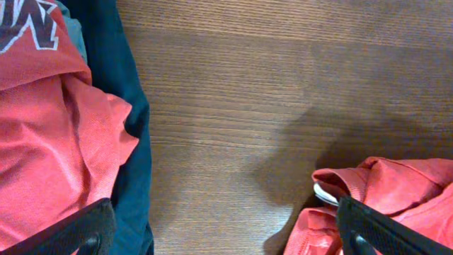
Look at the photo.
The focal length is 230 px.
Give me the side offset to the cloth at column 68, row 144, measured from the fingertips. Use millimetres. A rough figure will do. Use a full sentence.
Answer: To be in line with the cloth at column 68, row 144, the fingertips should slide 89mm to the left.
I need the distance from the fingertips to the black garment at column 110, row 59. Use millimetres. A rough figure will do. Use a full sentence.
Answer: Right now, the black garment at column 110, row 59 is 141mm from the gripper tips.
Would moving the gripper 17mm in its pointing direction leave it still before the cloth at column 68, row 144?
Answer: yes
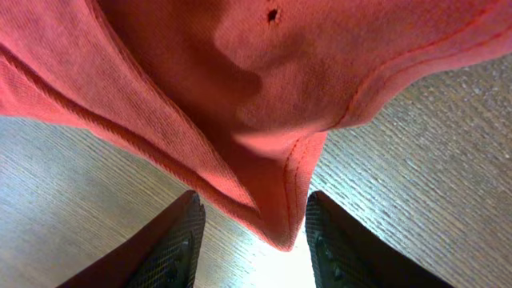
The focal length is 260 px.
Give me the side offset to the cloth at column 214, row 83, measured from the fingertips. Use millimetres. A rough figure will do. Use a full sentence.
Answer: To be in line with the cloth at column 214, row 83, the fingertips should slide 13mm to the left.
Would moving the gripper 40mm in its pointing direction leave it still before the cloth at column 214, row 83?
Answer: no
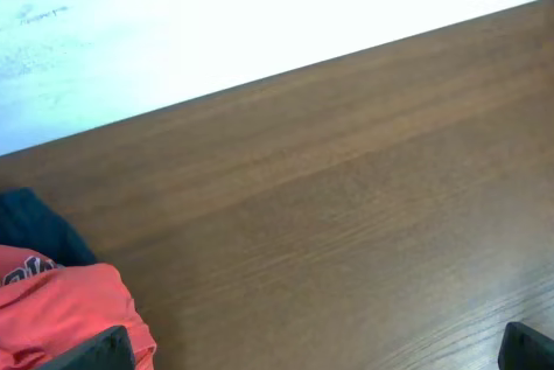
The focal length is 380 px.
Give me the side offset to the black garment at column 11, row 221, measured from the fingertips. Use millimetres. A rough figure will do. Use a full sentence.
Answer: To be in line with the black garment at column 11, row 221, the fingertips should slide 302mm to the left.
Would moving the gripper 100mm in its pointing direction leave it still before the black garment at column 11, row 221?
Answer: yes
